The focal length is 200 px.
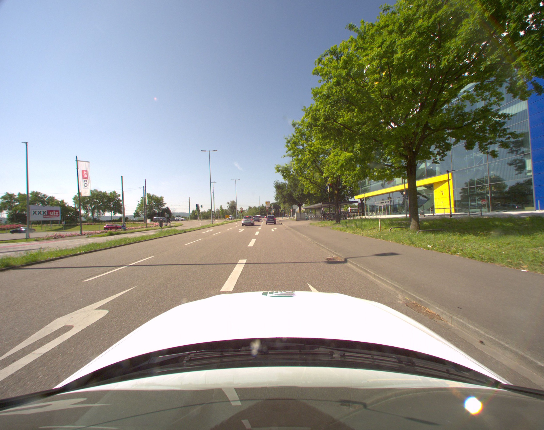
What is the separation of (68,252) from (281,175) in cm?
1725

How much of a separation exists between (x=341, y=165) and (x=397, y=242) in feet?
20.6

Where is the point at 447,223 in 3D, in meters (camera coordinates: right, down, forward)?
(10.55, 0.56, 12.48)

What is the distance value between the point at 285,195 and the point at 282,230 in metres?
22.6

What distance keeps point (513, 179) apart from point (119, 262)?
31.2 meters

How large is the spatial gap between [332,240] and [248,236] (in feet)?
22.0

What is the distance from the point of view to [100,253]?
29.3ft

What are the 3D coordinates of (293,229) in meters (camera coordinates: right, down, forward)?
(1.75, 1.54, 20.01)

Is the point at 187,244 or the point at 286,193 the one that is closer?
the point at 187,244

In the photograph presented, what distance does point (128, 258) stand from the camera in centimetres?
780

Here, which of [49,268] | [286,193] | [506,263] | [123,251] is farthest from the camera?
[286,193]

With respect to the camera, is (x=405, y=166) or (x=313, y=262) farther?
(x=405, y=166)

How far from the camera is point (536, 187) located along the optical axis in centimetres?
1783

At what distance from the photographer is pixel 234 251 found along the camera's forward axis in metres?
8.73

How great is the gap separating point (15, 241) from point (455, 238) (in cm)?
4263

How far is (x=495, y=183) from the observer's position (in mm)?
21014

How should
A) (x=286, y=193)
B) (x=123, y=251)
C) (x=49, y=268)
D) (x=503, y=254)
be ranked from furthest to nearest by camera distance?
(x=286, y=193)
(x=123, y=251)
(x=49, y=268)
(x=503, y=254)

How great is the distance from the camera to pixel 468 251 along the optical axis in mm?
5952

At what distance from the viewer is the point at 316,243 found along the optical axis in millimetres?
10561

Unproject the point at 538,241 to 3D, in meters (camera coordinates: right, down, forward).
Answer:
(7.88, 0.82, 6.11)

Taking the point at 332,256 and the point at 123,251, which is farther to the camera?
the point at 123,251

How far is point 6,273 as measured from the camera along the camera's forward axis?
5941 millimetres

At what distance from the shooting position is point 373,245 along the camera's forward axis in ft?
27.4
